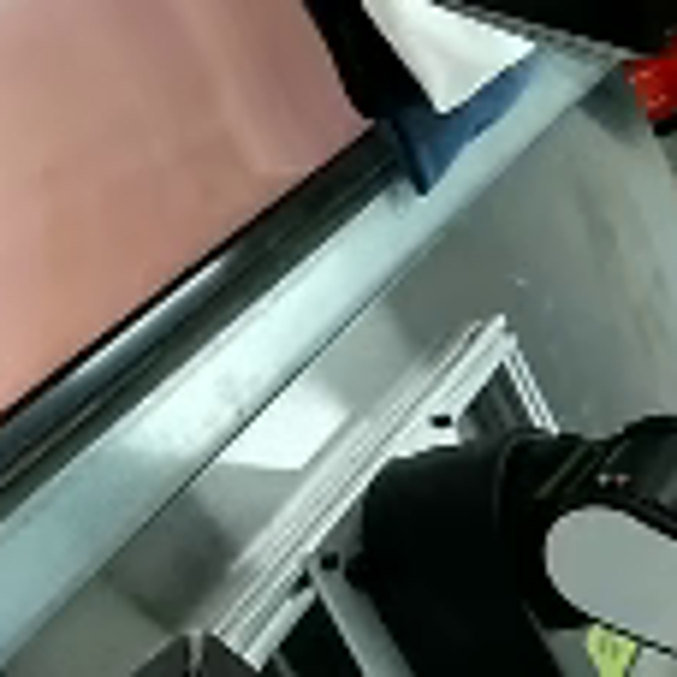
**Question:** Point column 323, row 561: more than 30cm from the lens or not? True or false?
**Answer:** true

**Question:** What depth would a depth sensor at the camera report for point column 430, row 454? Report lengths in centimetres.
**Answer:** approx. 65.7cm

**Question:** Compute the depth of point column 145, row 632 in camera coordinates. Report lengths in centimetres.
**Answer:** approx. 54.6cm

